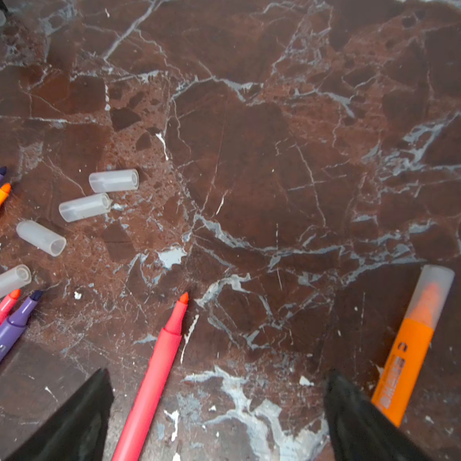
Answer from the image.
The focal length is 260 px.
If you covered the half of the photo that doesn't show the orange pen at pixel <398, 378>, which half would stay visible, left or right? Format: JSON
Answer: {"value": "right"}
Which way should I slide the crop box to centre the translucent greyish tube cap at pixel <47, 241>, left or right? Format: JSON
Answer: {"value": "left"}
A scanner reads this picture one horizontal line at a time, beginning with the bottom line. Which of the translucent greyish tube cap at pixel <47, 241> or the orange pen at pixel <398, 378> does it reach first? Format: JSON
Answer: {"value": "the orange pen"}
If a vertical line is drawn on the image halfway between the orange pen at pixel <398, 378> and the translucent greyish tube cap at pixel <47, 241>, is the translucent greyish tube cap at pixel <47, 241> to its right or left? Format: JSON
Answer: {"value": "left"}
